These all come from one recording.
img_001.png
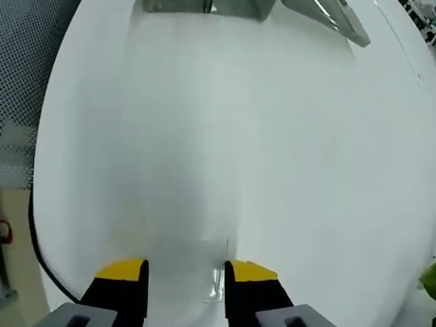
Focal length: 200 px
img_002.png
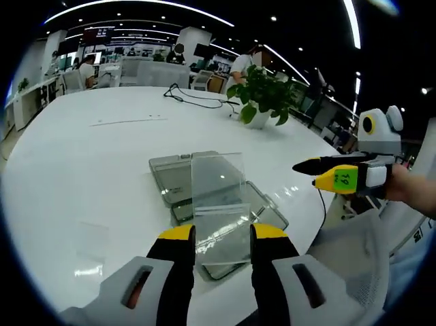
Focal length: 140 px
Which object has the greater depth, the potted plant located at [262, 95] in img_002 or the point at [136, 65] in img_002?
point at [136, 65] in img_002

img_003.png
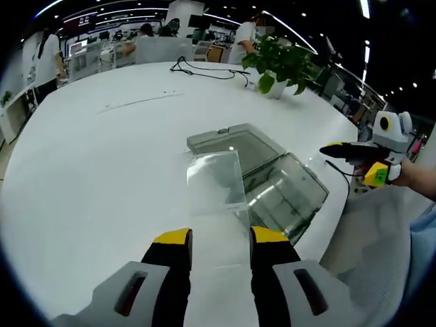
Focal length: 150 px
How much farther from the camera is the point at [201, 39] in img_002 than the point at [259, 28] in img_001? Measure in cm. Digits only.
369.4

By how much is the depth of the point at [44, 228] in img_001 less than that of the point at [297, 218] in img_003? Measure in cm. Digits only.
12.3

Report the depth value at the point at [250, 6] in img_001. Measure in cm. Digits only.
12.7

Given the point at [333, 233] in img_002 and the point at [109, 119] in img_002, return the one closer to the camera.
point at [333, 233] in img_002

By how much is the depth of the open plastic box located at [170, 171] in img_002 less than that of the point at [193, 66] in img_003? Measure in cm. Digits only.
51.8

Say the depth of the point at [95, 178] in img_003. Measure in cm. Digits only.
18.7

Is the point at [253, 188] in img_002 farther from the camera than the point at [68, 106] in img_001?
yes

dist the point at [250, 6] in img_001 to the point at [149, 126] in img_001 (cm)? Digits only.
13.1

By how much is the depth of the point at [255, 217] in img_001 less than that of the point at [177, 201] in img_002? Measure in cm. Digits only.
7.4

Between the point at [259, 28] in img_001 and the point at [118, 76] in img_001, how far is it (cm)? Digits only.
12.8

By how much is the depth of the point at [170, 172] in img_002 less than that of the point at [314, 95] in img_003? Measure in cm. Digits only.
95.5

